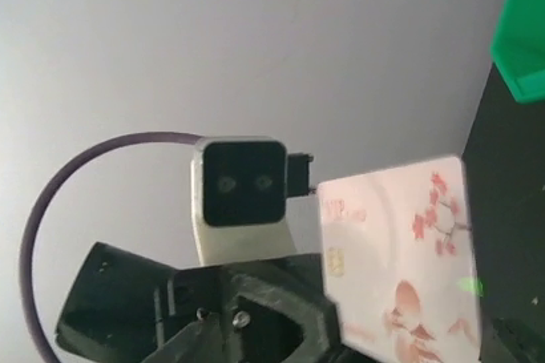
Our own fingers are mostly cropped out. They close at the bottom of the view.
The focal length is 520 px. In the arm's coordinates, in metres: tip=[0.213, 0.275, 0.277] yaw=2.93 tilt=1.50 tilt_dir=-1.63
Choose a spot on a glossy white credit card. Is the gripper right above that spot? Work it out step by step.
Glossy white credit card: pixel (404, 277)
Where the gripper would land: right of the picture
Error right in the picture ≈ -0.013 m
Error up in the picture ≈ 0.035 m
Picture right, in the arm's axes = (cos(yaw), sin(yaw)) = (cos(2.93), sin(2.93)) = (-0.978, 0.210)
Picture up, in the arm's axes = (-sin(yaw), cos(yaw)) = (-0.210, -0.978)
Move = error right × picture right + error up × picture up = -0.013 × (-0.978, 0.210) + 0.035 × (-0.210, -0.978) = (0.005, -0.037) m
Goal = tip + move = (0.213, 0.275) + (0.005, -0.037) = (0.218, 0.238) m
Length of the move = √(0.005² + (-0.037)²) = 0.037 m
Lined up (within 0.02 m)? 0.037 ≥ 0.02, so no
